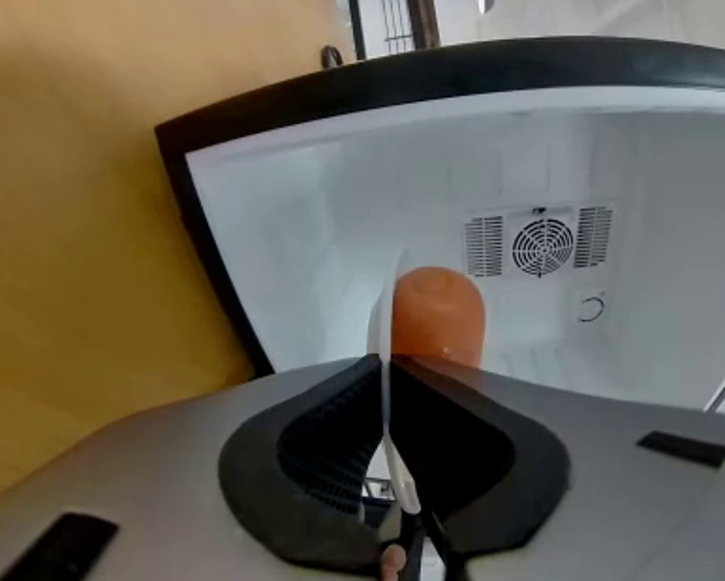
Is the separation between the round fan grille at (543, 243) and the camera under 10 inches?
no

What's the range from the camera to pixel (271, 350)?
Seen from the camera, pixel (271, 350) lies at a depth of 8.9 inches.

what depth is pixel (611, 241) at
The range from the camera to pixel (611, 241) is 11.8 inches.

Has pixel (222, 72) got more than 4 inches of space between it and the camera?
yes

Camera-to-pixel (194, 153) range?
The scene depth at pixel (194, 153) is 5.3 inches.

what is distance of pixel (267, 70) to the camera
Pixel (267, 70) sits 10.1 inches from the camera.

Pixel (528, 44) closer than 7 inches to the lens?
yes

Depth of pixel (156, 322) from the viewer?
From where the picture was taken, pixel (156, 322) is about 7.0 inches away.

